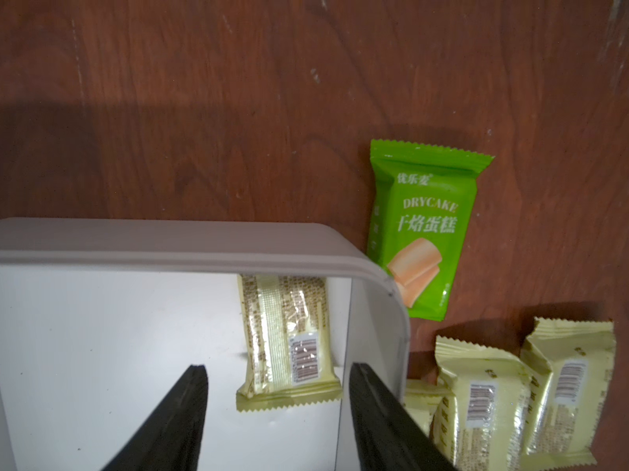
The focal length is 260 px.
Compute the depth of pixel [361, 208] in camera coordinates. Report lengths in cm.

Roughly 14.2 cm from the viewpoint.

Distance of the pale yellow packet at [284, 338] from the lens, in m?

0.128 m, roughly.

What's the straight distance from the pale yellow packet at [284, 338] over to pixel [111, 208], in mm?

102 mm or so.

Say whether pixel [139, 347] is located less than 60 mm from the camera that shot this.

No

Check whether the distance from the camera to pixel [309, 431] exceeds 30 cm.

No

